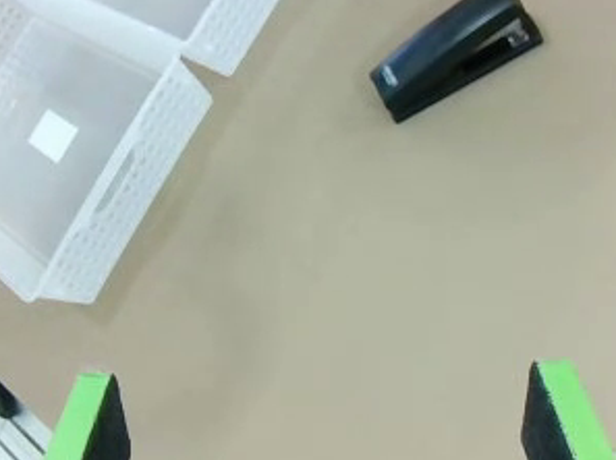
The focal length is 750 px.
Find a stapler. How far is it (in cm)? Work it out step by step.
Position in the image: (459, 48)
Opposite edges: (377, 90), (523, 7)
Apparent span = √((523 − 377)² + (90 − 7)²) = 168 px
Physical span ≈ 11.1 cm
Depth = focal length × physical span ÷ apparent span = 750 × 11.1 ÷ 168 = 49.6 cm
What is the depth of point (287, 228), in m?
0.533
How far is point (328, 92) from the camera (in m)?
0.557
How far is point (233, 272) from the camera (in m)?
0.537
